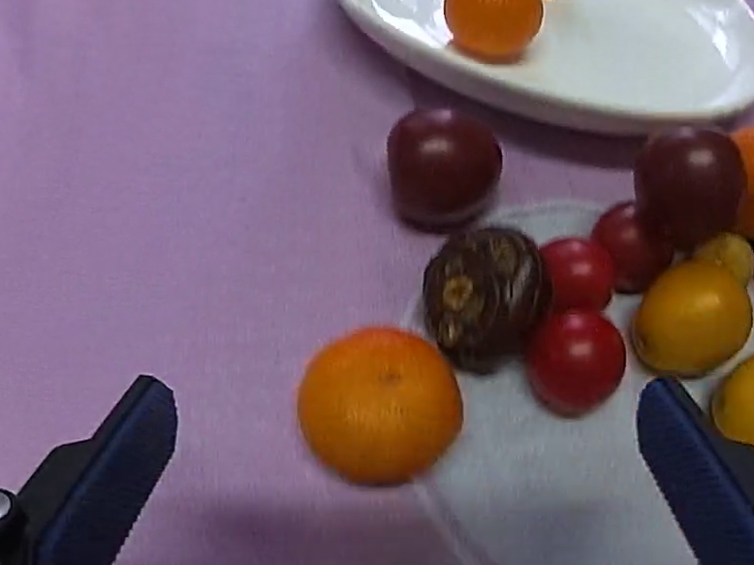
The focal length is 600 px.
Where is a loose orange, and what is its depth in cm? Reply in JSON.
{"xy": [379, 403], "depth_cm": 13.9}
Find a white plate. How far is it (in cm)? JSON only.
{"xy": [704, 88], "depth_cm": 27.9}
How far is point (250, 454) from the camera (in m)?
0.156
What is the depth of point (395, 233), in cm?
21.2
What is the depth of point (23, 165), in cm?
21.2
